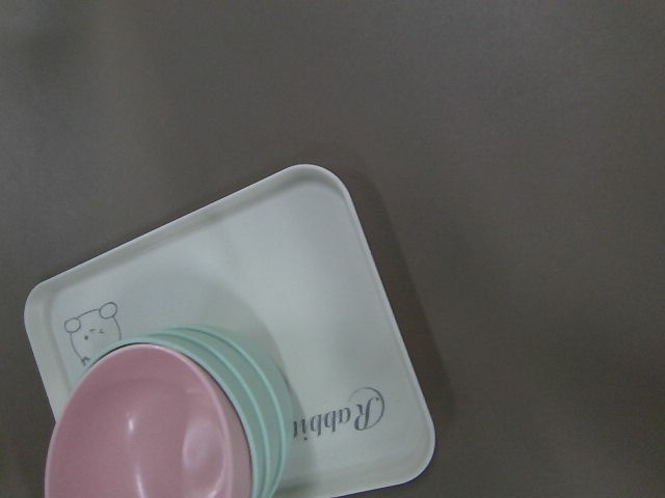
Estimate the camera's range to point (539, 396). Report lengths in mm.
around 305 millimetres

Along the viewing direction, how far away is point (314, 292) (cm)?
around 34.5 centimetres

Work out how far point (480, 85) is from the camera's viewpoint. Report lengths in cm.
around 30.4 centimetres

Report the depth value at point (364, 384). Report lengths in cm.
around 33.7 centimetres

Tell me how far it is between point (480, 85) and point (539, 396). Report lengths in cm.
around 20.1 centimetres

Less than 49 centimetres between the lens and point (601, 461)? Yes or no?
yes

